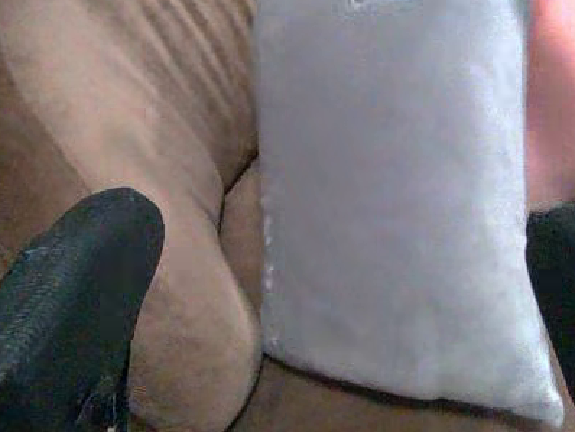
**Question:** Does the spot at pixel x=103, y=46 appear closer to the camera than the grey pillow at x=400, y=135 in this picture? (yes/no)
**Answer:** No

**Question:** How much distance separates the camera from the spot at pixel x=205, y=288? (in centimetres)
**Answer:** Approximately 45.9 cm

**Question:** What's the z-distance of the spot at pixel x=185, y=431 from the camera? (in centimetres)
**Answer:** Approximately 46.8 cm

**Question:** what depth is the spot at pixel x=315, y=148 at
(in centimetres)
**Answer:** Approximately 48.7 cm

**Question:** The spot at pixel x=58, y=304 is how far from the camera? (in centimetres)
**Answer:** Approximately 6.8 cm

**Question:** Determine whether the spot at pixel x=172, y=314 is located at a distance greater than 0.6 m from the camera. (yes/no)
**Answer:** No

